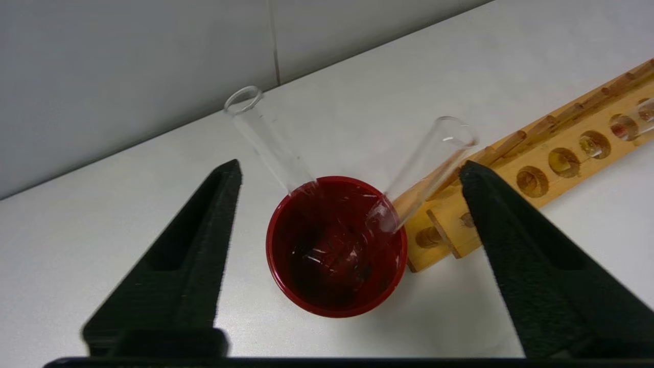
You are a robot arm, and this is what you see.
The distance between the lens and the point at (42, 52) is 20.5 centimetres.
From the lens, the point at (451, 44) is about 36.4 centimetres away.
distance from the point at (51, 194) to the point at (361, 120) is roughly 28.7 centimetres
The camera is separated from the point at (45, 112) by 24.0 centimetres.
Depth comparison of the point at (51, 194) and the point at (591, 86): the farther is the point at (591, 86).
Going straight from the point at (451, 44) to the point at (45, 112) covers 38.2 centimetres.
